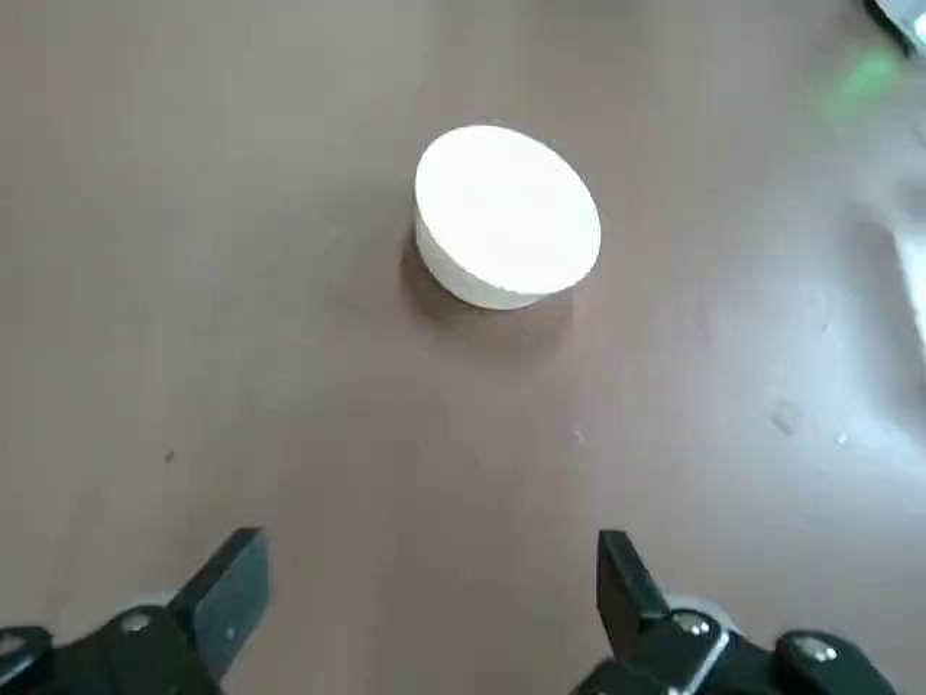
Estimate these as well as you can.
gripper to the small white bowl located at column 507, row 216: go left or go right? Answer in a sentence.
The side of the gripper that the small white bowl located at column 507, row 216 is on is the right.
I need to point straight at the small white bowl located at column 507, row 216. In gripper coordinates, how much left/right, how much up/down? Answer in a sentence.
The sideways and vertical offset from the gripper's axis to the small white bowl located at column 507, row 216 is 3.2 centimeters right and 11.5 centimeters up.
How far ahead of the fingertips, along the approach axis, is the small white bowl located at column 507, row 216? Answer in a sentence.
Along the tool axis, the small white bowl located at column 507, row 216 sits beyond the tool tip by 24.0 centimeters.
